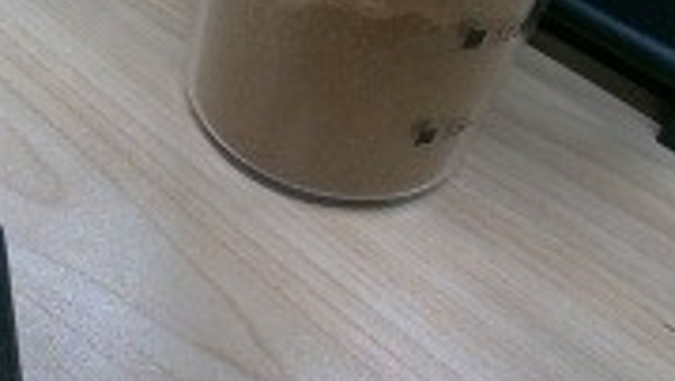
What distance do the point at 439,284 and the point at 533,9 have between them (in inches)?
1.40

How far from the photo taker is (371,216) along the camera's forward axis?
4.28 inches

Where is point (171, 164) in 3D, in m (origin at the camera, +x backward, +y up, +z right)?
(-0.106, 0.003, -0.021)

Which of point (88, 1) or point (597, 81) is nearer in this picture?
point (88, 1)

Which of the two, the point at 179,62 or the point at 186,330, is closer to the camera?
the point at 186,330

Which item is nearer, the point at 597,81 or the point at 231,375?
the point at 231,375

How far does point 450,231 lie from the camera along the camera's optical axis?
111 millimetres

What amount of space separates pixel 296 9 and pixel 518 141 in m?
0.050

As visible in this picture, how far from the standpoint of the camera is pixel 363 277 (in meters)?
0.102

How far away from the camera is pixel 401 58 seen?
90 mm

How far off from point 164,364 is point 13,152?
3.4cm

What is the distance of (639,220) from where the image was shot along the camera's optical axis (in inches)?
4.80

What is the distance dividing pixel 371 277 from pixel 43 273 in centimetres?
3.9

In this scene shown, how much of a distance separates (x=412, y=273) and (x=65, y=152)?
0.046m

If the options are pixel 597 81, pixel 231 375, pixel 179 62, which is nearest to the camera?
pixel 231 375

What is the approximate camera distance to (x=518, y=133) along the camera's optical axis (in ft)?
0.420

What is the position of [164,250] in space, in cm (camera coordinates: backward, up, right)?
(-9.7, -0.7, -2.1)

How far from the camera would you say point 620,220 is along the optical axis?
0.397ft

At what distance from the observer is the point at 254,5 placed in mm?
93

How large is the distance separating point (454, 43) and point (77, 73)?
2.09 inches

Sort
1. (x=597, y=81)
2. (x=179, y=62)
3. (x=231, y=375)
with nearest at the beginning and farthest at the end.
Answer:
(x=231, y=375), (x=179, y=62), (x=597, y=81)

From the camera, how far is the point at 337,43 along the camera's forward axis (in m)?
0.090

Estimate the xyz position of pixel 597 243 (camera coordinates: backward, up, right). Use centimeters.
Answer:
(-11.7, -0.8, 3.7)
